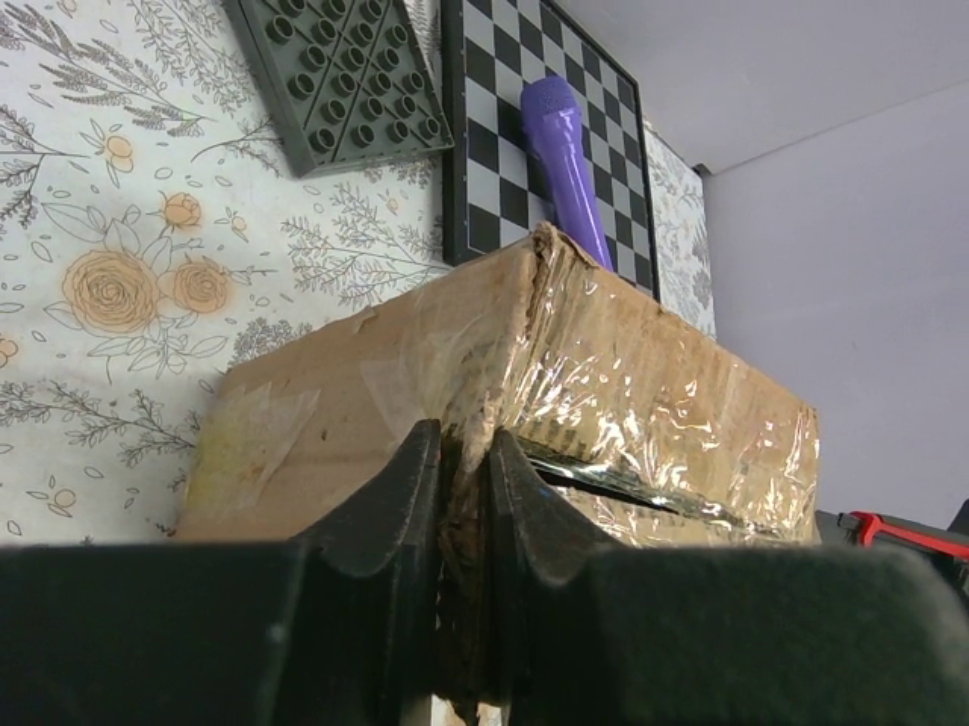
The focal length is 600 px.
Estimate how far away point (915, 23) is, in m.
0.63
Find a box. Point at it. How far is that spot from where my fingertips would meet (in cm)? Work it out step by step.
Where the fingertips would meet: pixel (467, 440), depth ~ 14.9 cm
Box: pixel (530, 341), depth ~ 13.9 cm
Ahead = object depth - fingertip depth = 13.9 - 14.9 = -1.0 cm
Right of the fingertips ~ 1.5 cm
Down from the fingertips ~ -2.4 cm
Total distance = sqrt(ahead**2 + right**2 + down**2) = sqrt((-1.0)**2 + 1.5**2 + (-2.4)**2) = 3.0 cm
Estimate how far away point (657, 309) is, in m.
0.18
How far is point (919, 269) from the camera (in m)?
0.70
